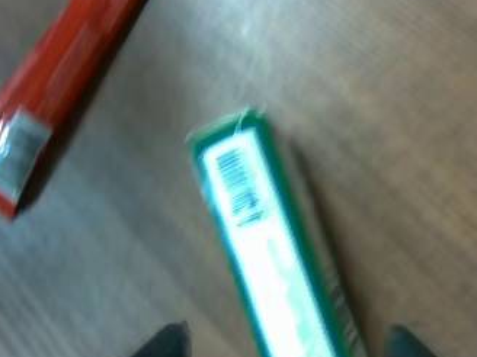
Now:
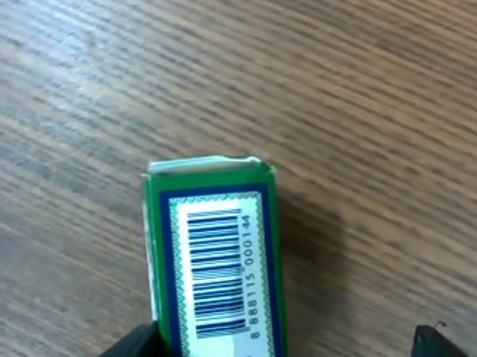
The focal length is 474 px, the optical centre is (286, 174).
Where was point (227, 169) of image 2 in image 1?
moved
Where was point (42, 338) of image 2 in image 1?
hidden
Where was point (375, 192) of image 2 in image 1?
out of view
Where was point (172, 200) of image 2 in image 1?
moved
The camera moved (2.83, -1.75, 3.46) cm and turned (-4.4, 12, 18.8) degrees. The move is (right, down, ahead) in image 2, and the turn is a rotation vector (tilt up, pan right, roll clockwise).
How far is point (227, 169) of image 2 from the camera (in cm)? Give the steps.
Same point in image 1: it moved, so can't triangulate
Depth by eye ≈ 8.9 cm
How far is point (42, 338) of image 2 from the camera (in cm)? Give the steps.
Same point in image 1: hidden, so can't triangulate
Depth by eye ≈ 12.8 cm
